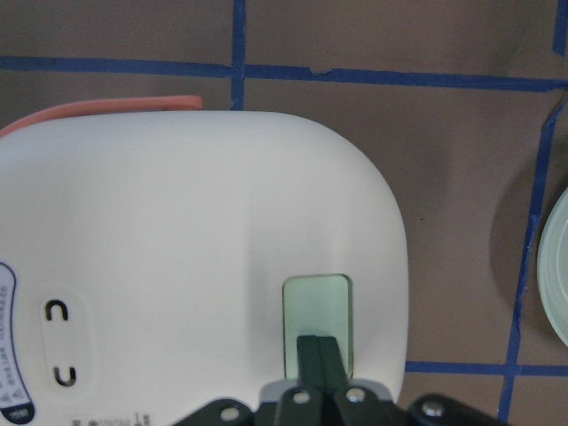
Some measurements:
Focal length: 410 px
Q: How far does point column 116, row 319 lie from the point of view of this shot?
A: approximately 14.7 cm
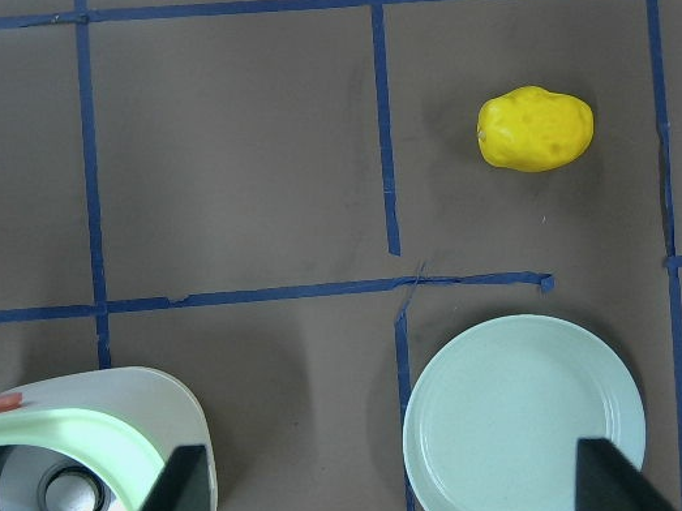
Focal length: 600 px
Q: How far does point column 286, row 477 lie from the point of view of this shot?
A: approximately 51.2 cm
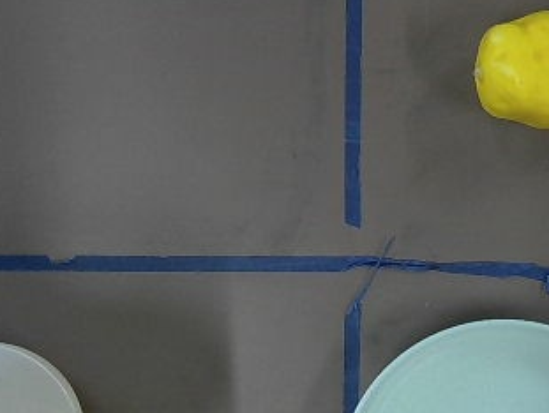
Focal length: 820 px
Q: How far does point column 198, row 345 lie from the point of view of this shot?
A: approximately 52.0 cm
